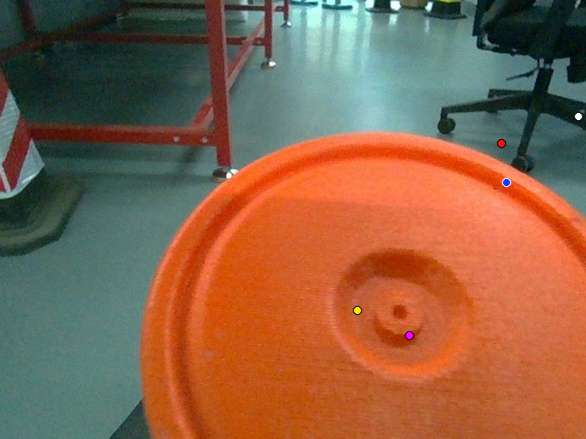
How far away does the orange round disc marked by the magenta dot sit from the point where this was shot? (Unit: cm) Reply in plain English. The orange round disc marked by the magenta dot has a depth from the camera of 6.9 cm.
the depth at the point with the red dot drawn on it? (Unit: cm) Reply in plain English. Looking through the camera, the point with the red dot drawn on it is about 177.4 cm away.
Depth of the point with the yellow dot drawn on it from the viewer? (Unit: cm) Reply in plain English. The distance between the lens and the point with the yellow dot drawn on it is 7.2 cm.
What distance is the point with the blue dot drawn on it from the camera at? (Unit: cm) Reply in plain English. The picture puts the point with the blue dot drawn on it at a depth of 7.2 cm.
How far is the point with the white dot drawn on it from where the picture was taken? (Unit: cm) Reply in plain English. The camera is separated from the point with the white dot drawn on it by 166.5 cm.
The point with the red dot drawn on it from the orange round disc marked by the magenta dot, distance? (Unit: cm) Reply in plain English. Going straight from the point with the red dot drawn on it to the orange round disc marked by the magenta dot covers 188.2 cm.
